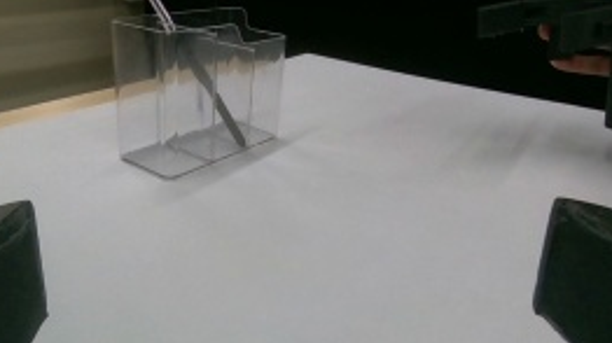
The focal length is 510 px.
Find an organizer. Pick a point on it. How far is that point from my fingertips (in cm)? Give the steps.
Where the fingertips would meet: at (281, 218), depth ~ 11.4 cm
Organizer: at (199, 73), depth ~ 33.8 cm
Ahead = object depth - fingertip depth = 33.8 - 11.4 = 22.4 cm
Right of the fingertips ~ -3.6 cm
Down from the fingertips ~ -8.2 cm
Total distance = sqrt(ahead**2 + right**2 + down**2) = sqrt(22.4**2 + (-3.6)**2 + (-8.2)**2) = 24.1 cm
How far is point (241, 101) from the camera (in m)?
0.380
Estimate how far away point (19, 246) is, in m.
0.077
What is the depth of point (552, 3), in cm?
39.0
